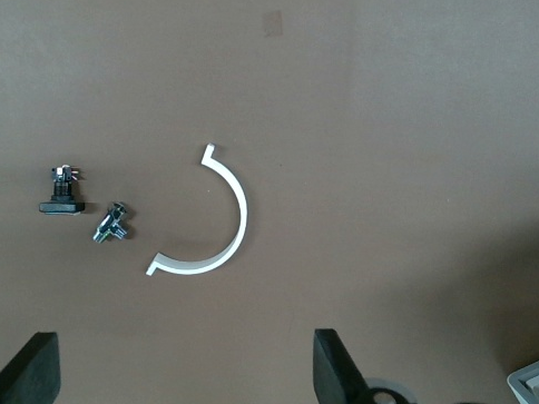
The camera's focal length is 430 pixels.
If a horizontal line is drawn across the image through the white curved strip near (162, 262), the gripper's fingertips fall below it.
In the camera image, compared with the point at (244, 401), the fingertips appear higher.
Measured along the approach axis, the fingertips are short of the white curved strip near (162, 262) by 41.0 cm.
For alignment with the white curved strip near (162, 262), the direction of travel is left.
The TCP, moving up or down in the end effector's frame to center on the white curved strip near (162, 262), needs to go 8.8 cm down.
